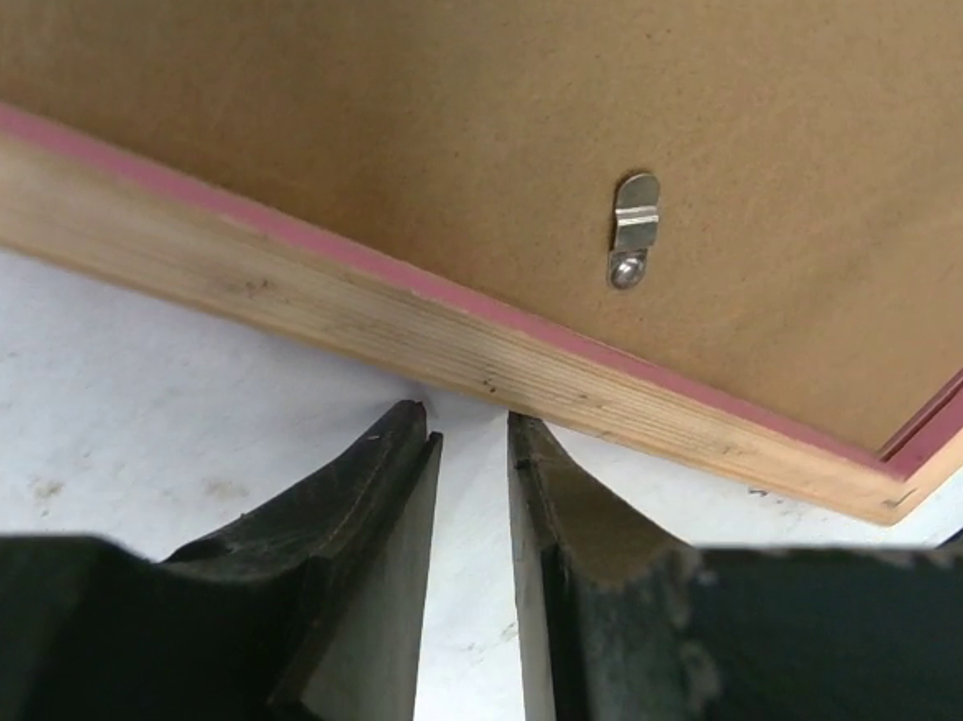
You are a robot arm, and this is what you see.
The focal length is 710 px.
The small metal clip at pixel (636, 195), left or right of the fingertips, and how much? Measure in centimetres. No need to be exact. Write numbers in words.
Three centimetres right.
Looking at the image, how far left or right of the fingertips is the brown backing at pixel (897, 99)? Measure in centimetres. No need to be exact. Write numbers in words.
Eight centimetres right.
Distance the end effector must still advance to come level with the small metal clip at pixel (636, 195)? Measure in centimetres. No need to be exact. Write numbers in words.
Two centimetres.
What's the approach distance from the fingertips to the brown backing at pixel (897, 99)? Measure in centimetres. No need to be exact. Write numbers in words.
Four centimetres.
